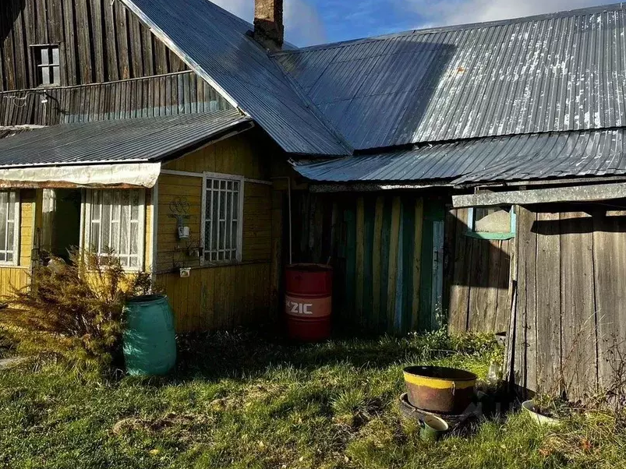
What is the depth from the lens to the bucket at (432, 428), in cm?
507.4
